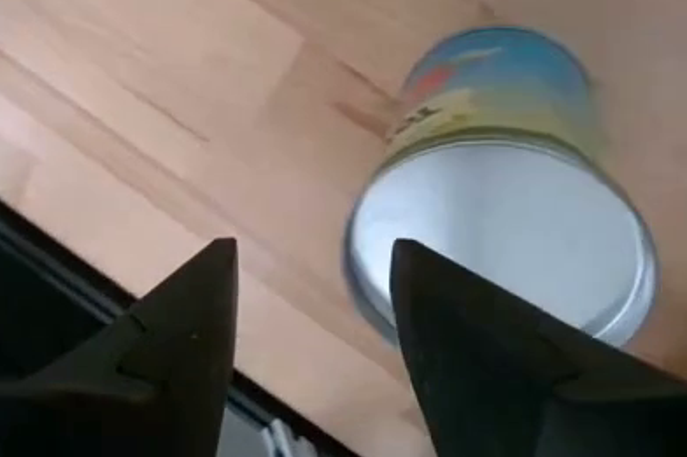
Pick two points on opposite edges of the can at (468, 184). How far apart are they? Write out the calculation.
Real size ≈ 4.9 cm
Edges: (370, 182), (618, 188)
Size in pixels = sqrt((618 - 370)^2 + (188 - 182)^2) = 248 px
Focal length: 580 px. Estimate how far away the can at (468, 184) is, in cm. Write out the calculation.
Distance = focal length * real size / size in pixels = 580 * 4.9 / 248 = 11.5 cm
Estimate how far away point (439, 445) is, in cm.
8.4
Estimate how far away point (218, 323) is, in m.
0.07
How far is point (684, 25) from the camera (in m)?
0.18
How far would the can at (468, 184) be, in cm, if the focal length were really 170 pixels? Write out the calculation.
Distance = focal length * real size / size in pixels = 170 * 4.9 / 248 = 3.4 cm
